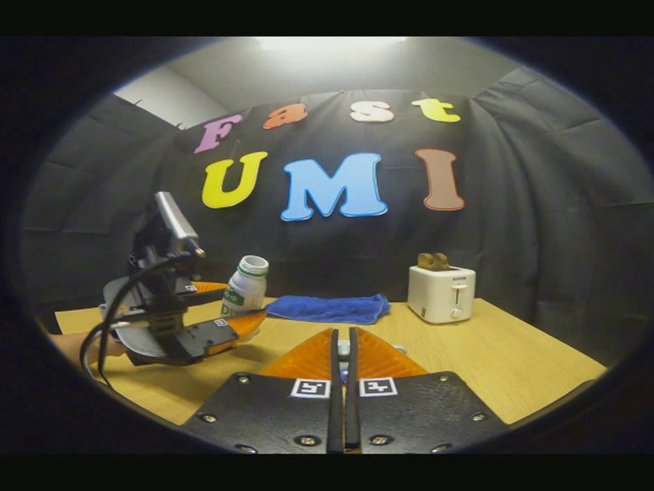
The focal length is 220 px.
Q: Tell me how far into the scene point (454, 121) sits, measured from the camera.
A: Roughly 63.8 cm.
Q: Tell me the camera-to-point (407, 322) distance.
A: Approximately 50.0 cm.
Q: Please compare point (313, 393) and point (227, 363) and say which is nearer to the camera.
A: Point (313, 393) is in front.
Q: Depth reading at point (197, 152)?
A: I'd say 90.9 cm.
